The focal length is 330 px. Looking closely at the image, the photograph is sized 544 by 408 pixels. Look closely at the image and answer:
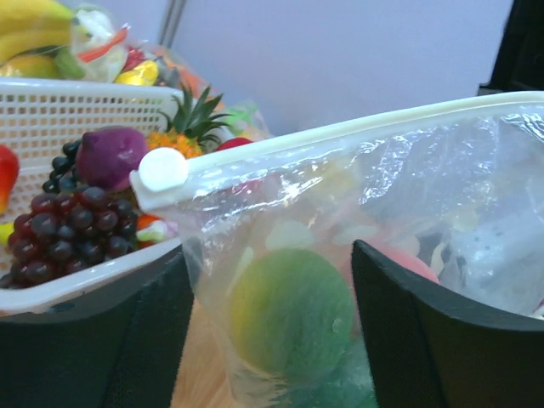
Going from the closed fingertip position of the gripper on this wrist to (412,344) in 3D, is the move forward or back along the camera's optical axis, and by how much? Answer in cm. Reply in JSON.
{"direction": "back", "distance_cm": 6.3}

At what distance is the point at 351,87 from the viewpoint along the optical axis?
2.406 feet

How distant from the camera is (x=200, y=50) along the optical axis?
2.736 ft

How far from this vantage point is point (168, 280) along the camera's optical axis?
11.1 cm

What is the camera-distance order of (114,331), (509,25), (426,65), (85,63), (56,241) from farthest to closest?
(426,65) → (85,63) → (56,241) → (509,25) → (114,331)

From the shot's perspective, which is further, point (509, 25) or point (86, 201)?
point (86, 201)

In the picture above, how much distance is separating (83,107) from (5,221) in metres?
0.165

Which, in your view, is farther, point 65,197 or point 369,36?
point 369,36

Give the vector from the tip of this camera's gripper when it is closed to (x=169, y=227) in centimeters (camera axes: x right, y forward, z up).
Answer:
(-11.8, 21.5, -0.2)

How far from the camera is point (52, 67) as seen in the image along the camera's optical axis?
0.417 metres

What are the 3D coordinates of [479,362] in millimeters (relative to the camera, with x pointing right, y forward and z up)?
(36, 58, -28)

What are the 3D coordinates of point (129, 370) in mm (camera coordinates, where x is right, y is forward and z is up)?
(-37, 82, -41)

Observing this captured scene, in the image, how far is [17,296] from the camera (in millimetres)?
216

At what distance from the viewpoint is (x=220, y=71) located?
836 mm

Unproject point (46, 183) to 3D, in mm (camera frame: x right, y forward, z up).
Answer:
(-255, 361, 26)

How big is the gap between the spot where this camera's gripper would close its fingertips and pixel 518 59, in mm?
205

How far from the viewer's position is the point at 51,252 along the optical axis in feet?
0.900

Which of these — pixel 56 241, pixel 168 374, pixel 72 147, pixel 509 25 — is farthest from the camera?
pixel 72 147

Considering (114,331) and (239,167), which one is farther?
(239,167)

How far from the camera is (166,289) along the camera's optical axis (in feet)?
0.354

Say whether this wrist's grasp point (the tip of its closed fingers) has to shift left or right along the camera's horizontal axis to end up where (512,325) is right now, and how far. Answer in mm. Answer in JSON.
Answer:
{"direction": "right", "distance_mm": 46}

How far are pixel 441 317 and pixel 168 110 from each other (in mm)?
519

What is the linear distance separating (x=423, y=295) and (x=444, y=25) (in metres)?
0.704

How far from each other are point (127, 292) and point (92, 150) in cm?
29.5

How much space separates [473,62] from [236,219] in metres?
0.695

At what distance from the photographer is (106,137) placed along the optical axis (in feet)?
1.106

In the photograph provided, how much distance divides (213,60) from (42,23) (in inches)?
18.42
